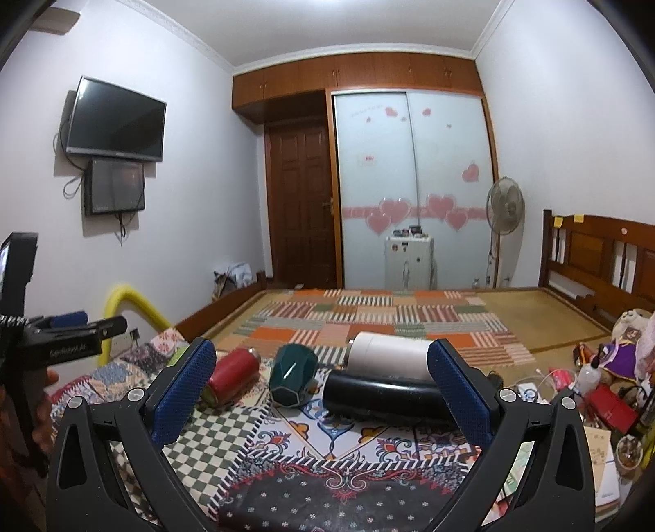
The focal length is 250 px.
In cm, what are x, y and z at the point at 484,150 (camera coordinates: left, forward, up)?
(-148.8, 175.0, 110.0)

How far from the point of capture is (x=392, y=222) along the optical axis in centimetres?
211.8

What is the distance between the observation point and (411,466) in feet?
0.665

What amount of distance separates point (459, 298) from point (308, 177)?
7.063ft

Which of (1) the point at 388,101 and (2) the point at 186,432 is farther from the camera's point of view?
(1) the point at 388,101

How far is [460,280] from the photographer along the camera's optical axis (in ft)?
6.781

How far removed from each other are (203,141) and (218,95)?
1.952ft

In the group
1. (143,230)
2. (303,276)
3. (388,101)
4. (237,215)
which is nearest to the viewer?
(143,230)

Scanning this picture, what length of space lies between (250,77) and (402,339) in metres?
2.809

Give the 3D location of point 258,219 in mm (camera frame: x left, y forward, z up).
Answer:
(725, 2881, 616)

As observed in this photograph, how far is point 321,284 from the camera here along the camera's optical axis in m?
2.987

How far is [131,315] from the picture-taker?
113.0cm

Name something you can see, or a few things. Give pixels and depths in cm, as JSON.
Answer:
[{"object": "patchwork mat", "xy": [369, 323], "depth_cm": 102.6}, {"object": "black tumbler", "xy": [381, 395], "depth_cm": 27.0}, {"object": "white cup", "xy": [389, 354], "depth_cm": 33.0}, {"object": "red cup", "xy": [233, 375], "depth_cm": 34.6}, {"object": "teal cup", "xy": [293, 381], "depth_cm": 32.2}]

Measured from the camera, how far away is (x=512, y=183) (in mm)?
1348

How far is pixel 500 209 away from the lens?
1.402m

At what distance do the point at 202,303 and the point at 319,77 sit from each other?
7.466 ft

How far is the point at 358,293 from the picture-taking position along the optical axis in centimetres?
142.4

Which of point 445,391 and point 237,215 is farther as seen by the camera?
point 237,215
